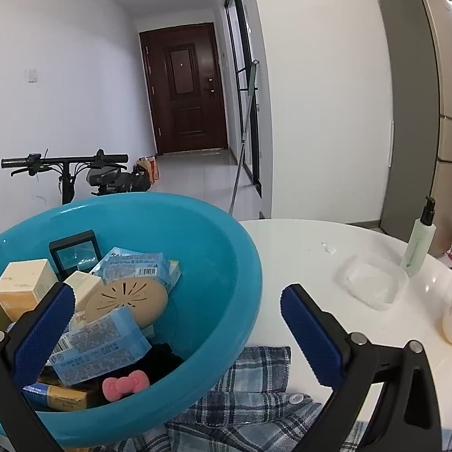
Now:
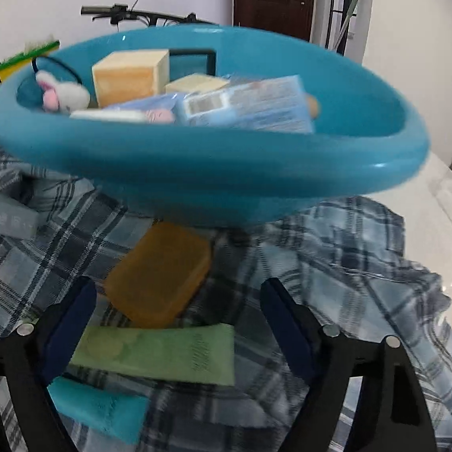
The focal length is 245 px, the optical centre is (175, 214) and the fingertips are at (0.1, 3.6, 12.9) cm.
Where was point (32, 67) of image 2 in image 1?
out of view
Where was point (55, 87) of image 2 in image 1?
out of view
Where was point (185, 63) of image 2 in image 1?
[74, 252]
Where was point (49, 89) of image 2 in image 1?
out of view
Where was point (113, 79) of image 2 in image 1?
[9, 300]
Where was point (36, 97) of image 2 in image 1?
out of view
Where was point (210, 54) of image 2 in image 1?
[90, 238]
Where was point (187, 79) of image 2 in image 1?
[72, 278]
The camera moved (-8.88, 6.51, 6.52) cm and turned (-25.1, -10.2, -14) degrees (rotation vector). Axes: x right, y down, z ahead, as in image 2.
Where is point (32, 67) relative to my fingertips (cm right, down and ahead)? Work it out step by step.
Match in image 1: out of view, so can't triangulate
Depth ≈ 16.2 cm
Right of the camera ≈ -12.8 cm
Down from the camera ≈ -13.2 cm
Offset = (right, down, depth) − fingertips = (-12.8, -13.2, 16.2) − (0.1, 3.6, 12.9) = (-12.9, -16.8, 3.3) cm
If I closed now, would that point be between the fingertips? no
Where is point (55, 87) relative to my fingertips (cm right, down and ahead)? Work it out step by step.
Match in image 1: out of view, so can't triangulate
Depth ≈ 14.8 cm
Right of the camera ≈ -8.9 cm
Down from the camera ≈ -9.4 cm
Offset = (right, down, depth) − fingertips = (-8.9, -9.4, 14.8) − (0.1, 3.6, 12.9) = (-9.0, -13.0, 1.9) cm
If I closed now, would that point be between the fingertips? no
